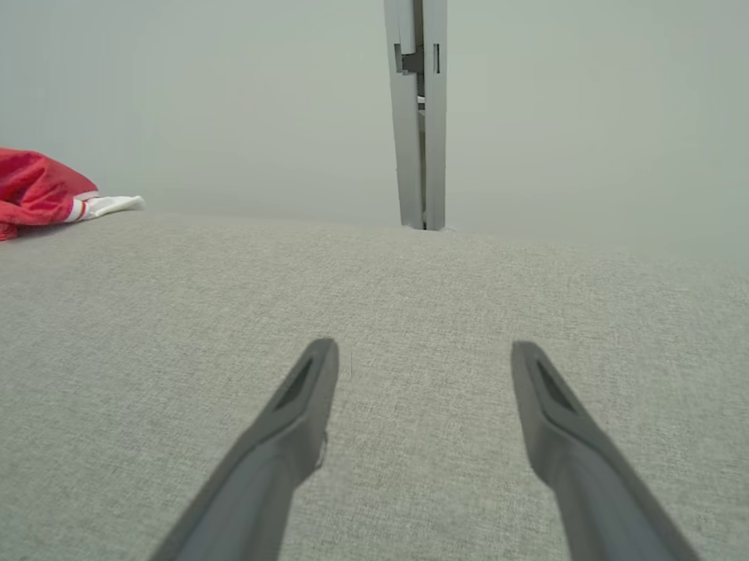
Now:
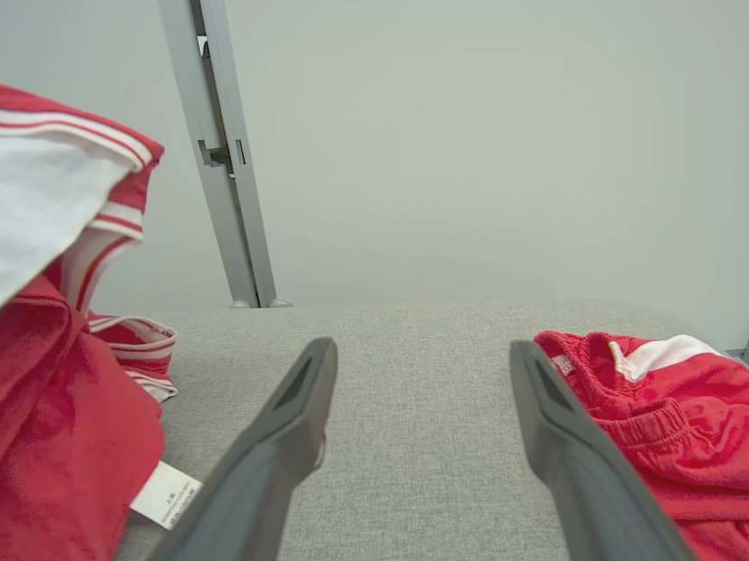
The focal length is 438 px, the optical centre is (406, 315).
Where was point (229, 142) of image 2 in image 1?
[425, 46]
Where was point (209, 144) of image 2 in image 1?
[404, 48]
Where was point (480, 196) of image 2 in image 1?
[713, 127]
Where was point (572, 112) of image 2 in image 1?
out of view
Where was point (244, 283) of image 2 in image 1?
[414, 204]
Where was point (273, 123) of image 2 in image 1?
[478, 23]
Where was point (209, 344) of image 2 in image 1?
[414, 261]
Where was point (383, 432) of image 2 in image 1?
[640, 397]
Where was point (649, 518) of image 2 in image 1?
on the gripper
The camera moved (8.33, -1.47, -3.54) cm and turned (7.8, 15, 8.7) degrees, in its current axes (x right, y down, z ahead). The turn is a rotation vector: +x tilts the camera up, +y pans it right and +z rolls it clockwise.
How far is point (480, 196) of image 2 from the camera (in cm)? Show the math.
Match in image 1: (713, 127)
Lens distortion: too large to triangulate
Depth by eye ≈ 70.5 cm
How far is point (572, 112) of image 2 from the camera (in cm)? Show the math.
Match in image 1: out of view, so can't triangulate
Depth by eye ≈ 65.3 cm
